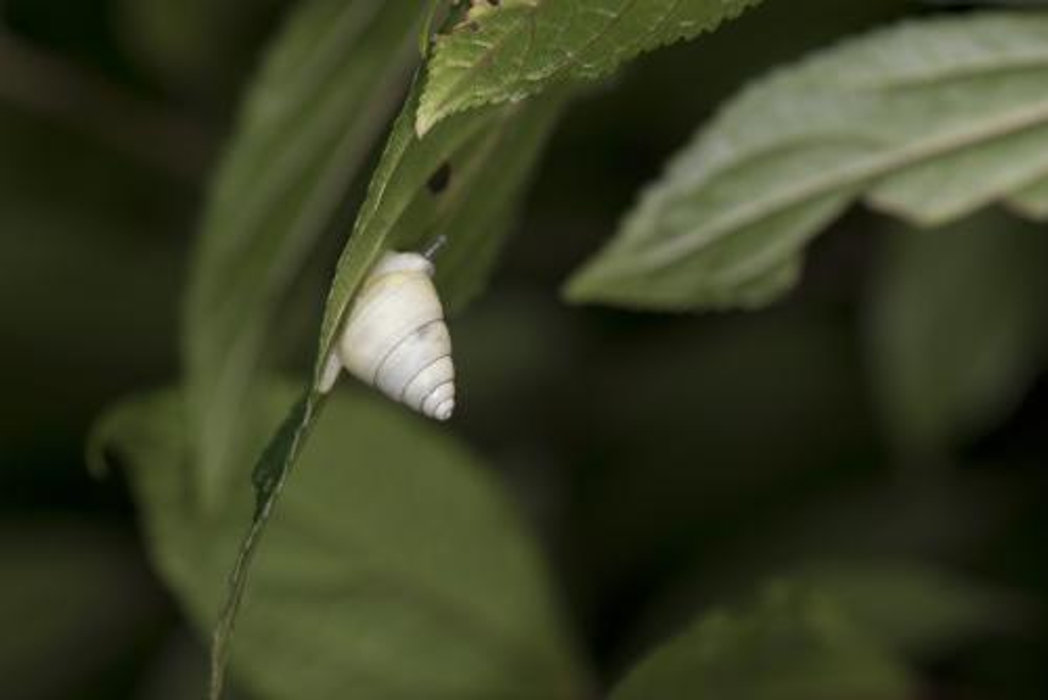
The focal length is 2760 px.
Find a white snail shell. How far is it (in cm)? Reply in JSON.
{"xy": [399, 338], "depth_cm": 32.9}
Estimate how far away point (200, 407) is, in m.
0.418
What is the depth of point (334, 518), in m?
0.447
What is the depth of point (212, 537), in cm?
43.2
